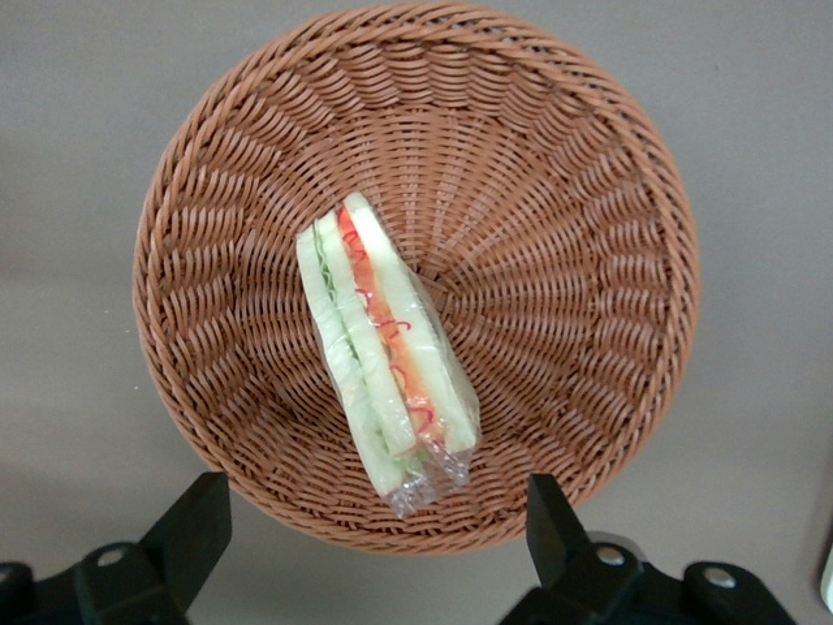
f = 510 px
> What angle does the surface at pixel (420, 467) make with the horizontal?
Approximately 21 degrees.
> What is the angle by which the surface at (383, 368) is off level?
Approximately 45 degrees.
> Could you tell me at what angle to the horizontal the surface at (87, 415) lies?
Approximately 0 degrees.
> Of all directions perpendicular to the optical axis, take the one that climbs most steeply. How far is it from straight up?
Approximately 76 degrees.
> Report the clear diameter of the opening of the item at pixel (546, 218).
Approximately 27.3 centimetres.
